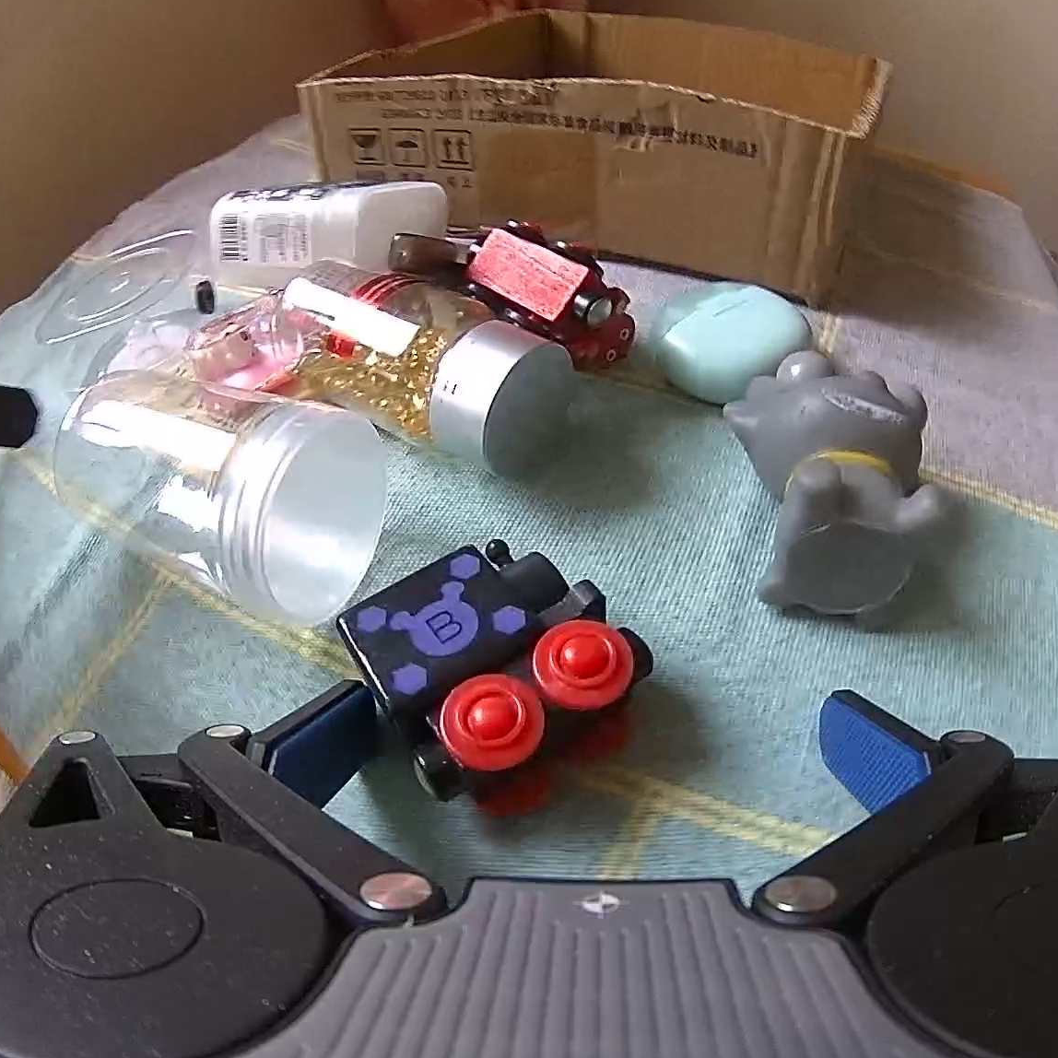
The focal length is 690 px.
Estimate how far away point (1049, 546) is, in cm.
20.4
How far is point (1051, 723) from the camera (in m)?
0.16
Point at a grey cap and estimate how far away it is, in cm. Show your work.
Position in the image: (503, 385)
Edges: (472, 461), (528, 332)
Size in pixels = √((528 − 472)² + (461 − 332)²) = 141 px
Real size ≈ 4.0 cm
Depth = focal length × real size ÷ size in pixels = 690 × 4.0 ÷ 141 = 19.6 cm
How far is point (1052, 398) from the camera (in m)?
0.25
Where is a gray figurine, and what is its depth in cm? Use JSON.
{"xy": [831, 444], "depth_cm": 18.1}
